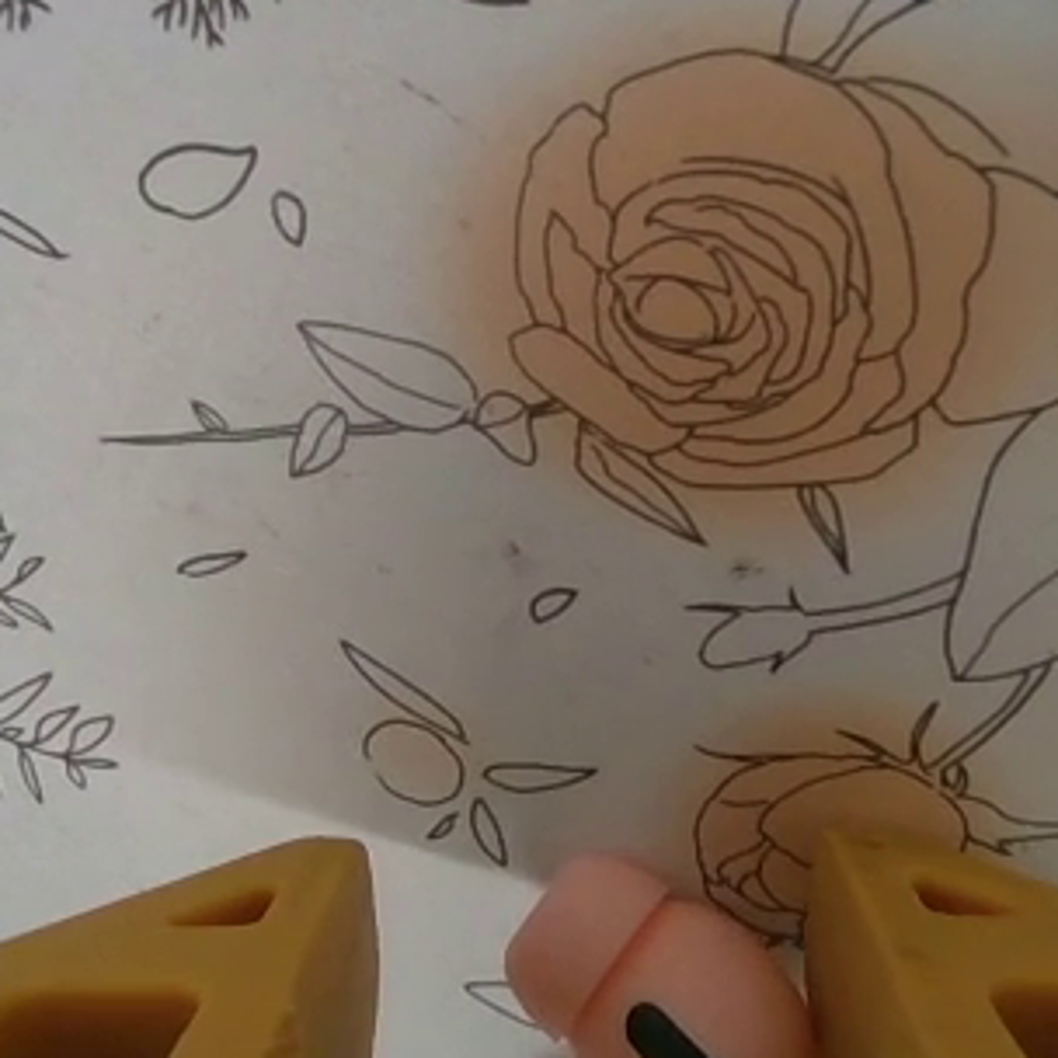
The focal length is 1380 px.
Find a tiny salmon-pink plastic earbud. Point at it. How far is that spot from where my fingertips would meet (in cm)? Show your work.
Where the fingertips would meet: pixel (593, 904), depth ~ 9.4 cm
Tiny salmon-pink plastic earbud: pixel (676, 1014), depth ~ 9.0 cm
Ahead = object depth - fingertip depth = 9.0 - 9.4 = -0.4 cm
Right of the fingertips ~ 0.6 cm
Down from the fingertips ~ 0.6 cm
Straight-line distance = sqrt(ahead**2 + right**2 + down**2) = sqrt((-0.4)**2 + 0.6**2 + 0.6**2) = 0.9 cm
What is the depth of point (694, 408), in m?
0.081
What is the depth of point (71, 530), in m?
0.099
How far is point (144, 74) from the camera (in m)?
0.082
